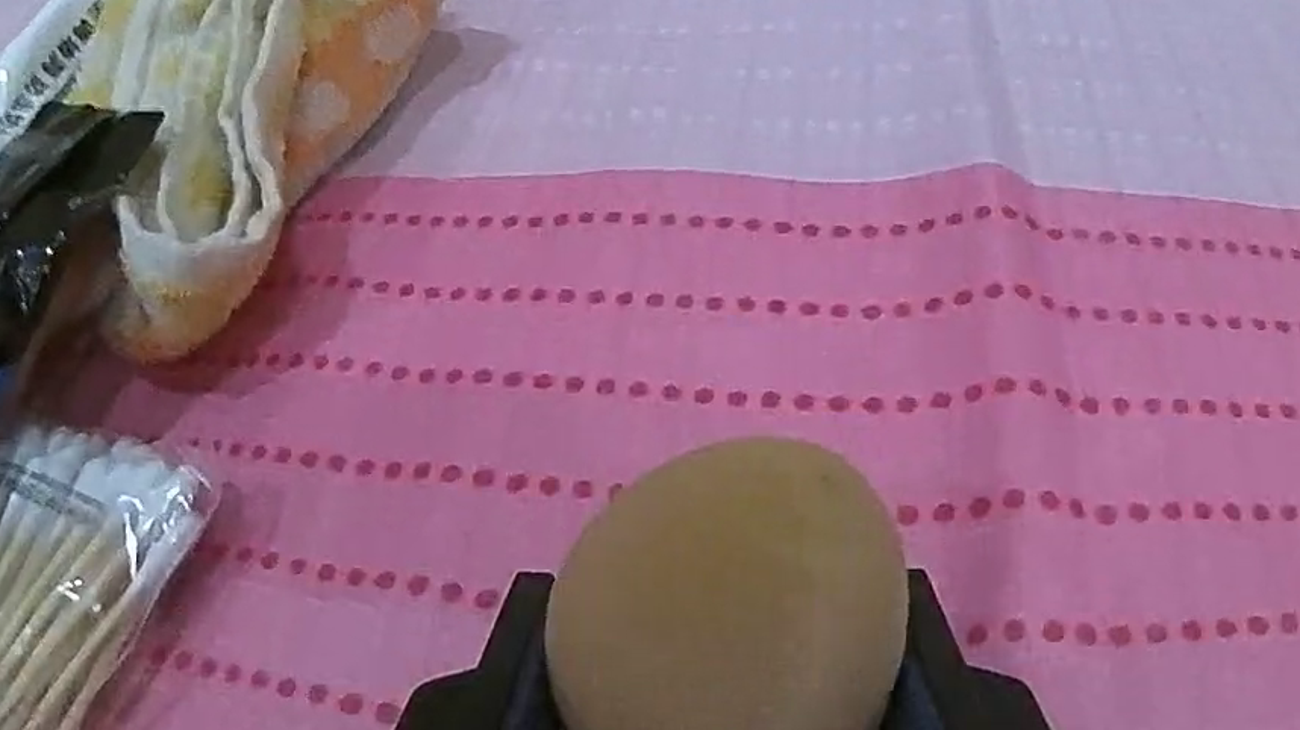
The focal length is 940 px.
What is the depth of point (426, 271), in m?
0.178
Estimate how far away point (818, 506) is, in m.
0.095
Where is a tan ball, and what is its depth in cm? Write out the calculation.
Location: (728, 615)
Endpoints: (546, 630), (905, 630)
Size in the image = 905 - 546 = 359 px
Real size ≈ 3.8 cm
Distance = focal length * real size / size in the image = 940 * 3.8 / 359 = 9.9 cm
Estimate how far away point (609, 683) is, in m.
0.091
